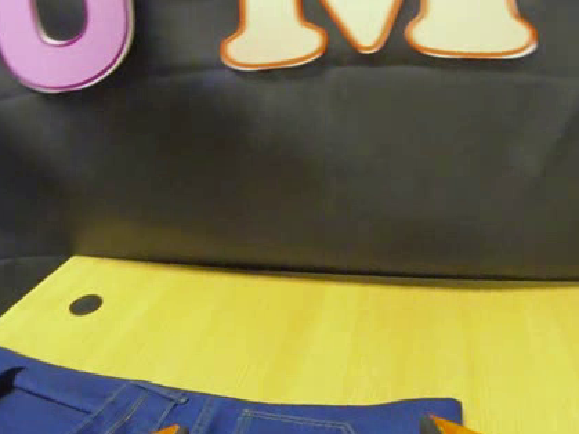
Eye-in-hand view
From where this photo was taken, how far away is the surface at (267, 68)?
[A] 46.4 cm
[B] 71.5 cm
A
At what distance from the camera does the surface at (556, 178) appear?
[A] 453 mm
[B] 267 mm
A
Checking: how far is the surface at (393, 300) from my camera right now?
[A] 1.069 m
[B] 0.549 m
B
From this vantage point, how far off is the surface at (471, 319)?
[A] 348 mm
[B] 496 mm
B
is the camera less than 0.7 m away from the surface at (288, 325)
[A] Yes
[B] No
A
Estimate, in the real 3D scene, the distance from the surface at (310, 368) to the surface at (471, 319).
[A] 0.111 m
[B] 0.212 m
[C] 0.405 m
B
